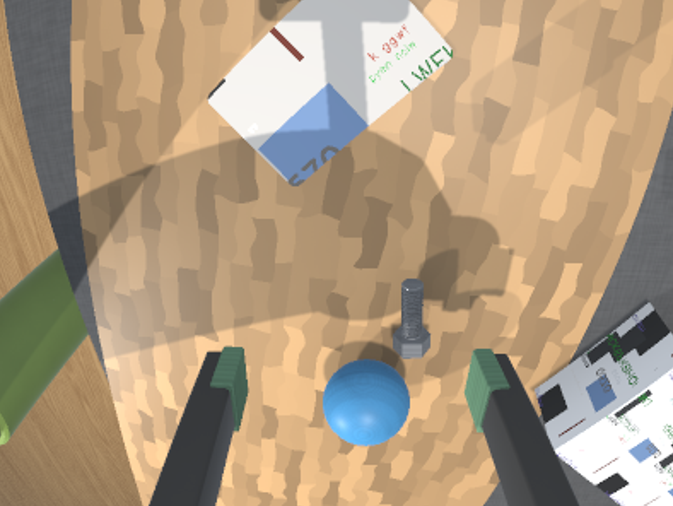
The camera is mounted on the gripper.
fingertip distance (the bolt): 2 inches
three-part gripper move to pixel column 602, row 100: 4 inches to the right; 4 inches up; 2 inches forward
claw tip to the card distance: 5 inches
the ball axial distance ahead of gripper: 1 inch
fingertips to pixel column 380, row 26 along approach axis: 2 inches
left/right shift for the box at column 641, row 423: 5 inches to the right
